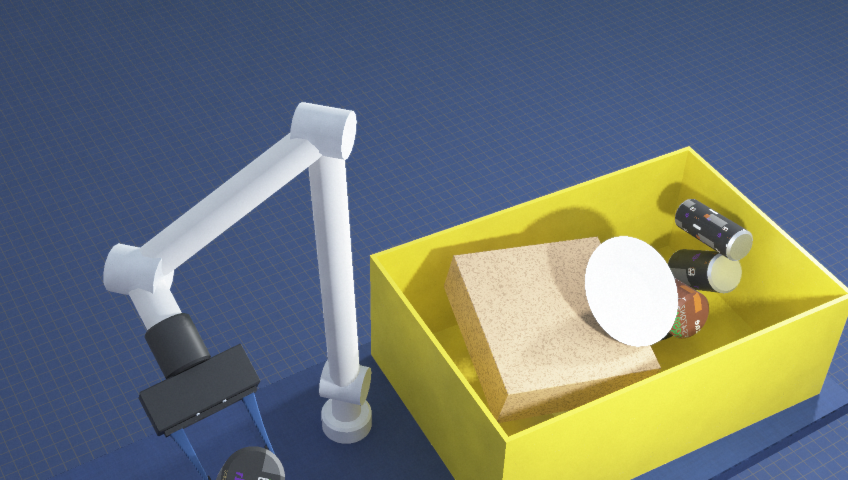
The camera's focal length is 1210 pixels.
The distance from the camera to the box at pixel [539, 330] comes out to 5.8 ft.
The distance from the camera to the plate at pixel [631, 291] comes out to 6.0 ft.
The distance from the camera to the surface at [488, 101] comes out to 12.4 ft.
